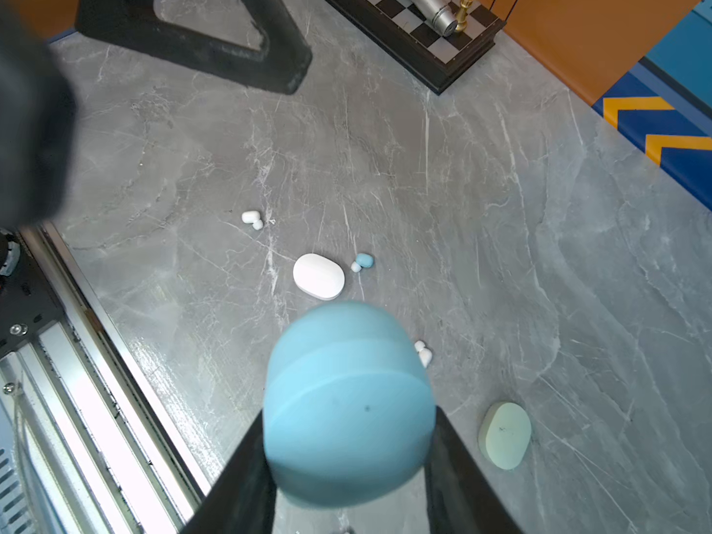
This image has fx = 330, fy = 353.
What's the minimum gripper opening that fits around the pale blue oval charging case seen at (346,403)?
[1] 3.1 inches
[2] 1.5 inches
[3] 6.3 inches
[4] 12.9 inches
2
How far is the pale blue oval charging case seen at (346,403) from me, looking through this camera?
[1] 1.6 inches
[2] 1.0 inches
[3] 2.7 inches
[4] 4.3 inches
3
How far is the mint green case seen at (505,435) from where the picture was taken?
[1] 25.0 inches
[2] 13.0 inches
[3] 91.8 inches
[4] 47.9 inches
2
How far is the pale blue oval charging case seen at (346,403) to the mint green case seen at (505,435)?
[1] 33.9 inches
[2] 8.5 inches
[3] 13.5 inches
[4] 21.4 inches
3
